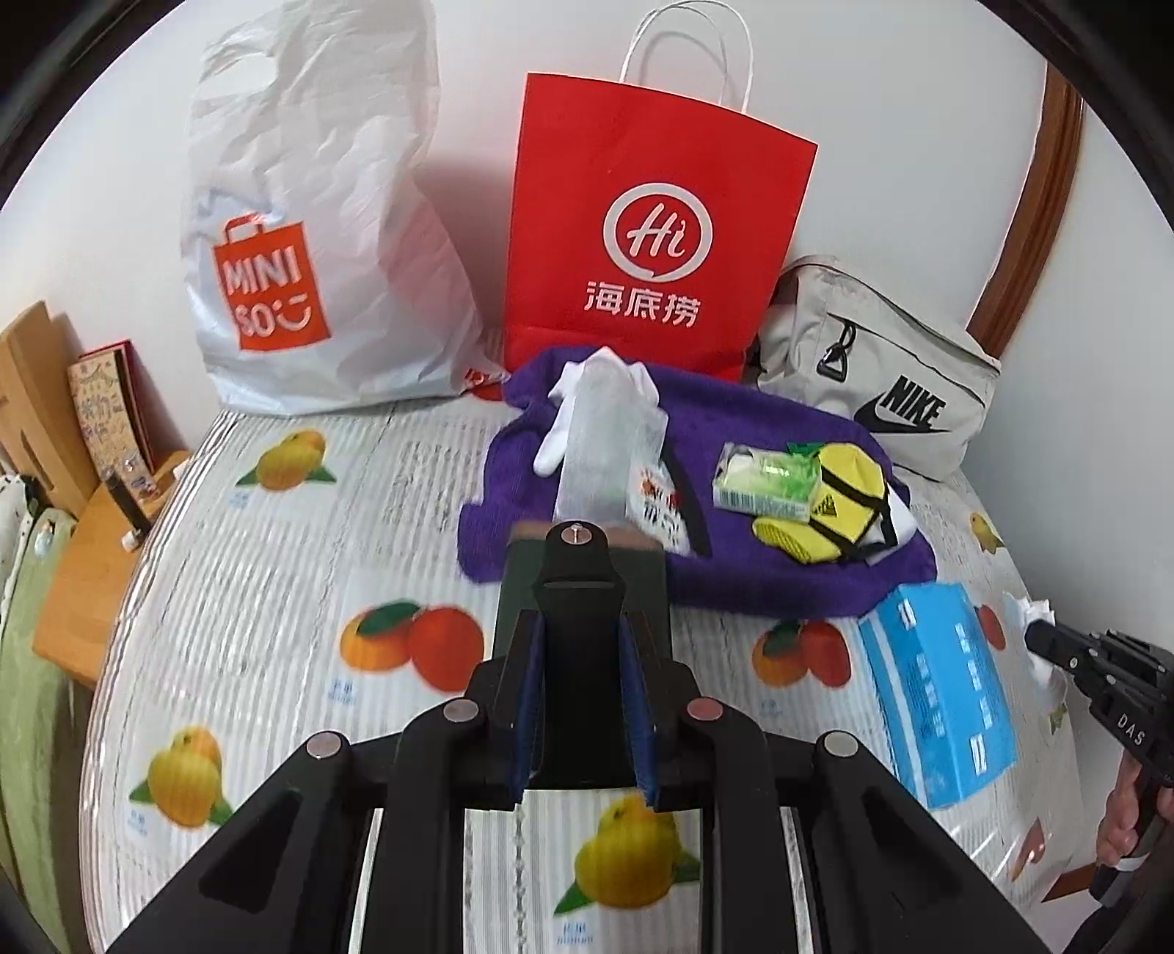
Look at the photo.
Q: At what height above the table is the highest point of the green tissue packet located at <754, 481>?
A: about 2.2 in
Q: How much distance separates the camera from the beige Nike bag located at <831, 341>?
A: about 15.0 in
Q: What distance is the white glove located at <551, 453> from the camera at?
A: about 11.0 in
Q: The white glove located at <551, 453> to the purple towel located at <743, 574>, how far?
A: about 5.5 in
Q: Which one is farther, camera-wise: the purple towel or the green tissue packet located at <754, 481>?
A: the green tissue packet
